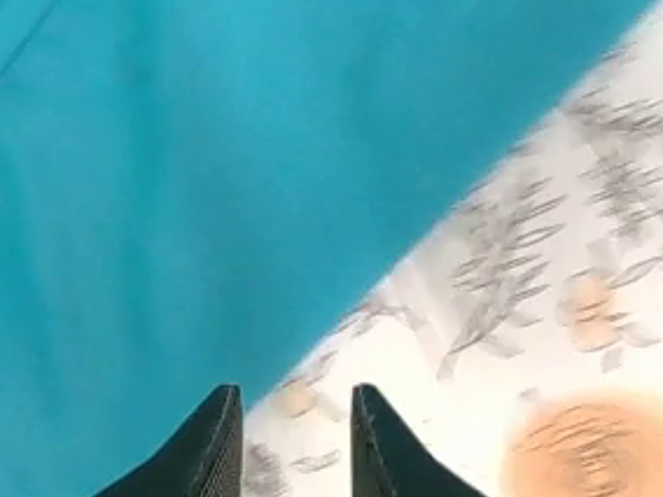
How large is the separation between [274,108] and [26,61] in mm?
63

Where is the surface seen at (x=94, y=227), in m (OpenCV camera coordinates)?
(-0.059, -0.005, 0.227)

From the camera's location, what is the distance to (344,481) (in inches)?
9.32

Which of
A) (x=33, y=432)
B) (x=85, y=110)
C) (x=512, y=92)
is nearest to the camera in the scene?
(x=512, y=92)

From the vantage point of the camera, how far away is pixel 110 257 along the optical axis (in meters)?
0.228

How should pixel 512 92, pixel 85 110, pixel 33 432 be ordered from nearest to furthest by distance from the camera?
pixel 512 92
pixel 85 110
pixel 33 432

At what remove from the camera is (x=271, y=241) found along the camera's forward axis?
0.715 feet

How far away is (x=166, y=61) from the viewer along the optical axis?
211mm

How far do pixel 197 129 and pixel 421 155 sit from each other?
2.06 inches

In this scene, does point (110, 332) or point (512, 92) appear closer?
point (512, 92)

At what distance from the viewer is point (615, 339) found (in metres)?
0.212

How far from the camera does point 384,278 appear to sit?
21.9cm

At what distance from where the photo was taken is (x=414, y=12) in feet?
0.645

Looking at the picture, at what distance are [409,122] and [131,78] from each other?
0.216ft

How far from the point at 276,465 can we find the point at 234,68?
0.338 feet

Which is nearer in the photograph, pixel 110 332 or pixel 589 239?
pixel 589 239

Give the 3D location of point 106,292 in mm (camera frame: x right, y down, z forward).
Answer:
(-57, 11, 232)

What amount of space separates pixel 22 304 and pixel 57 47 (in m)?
0.067

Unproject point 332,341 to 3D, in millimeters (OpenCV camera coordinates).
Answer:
(0, 23, 226)

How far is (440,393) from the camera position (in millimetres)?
224

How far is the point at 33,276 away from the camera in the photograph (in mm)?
234

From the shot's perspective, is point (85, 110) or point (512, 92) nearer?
point (512, 92)

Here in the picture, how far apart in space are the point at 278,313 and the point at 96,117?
64mm
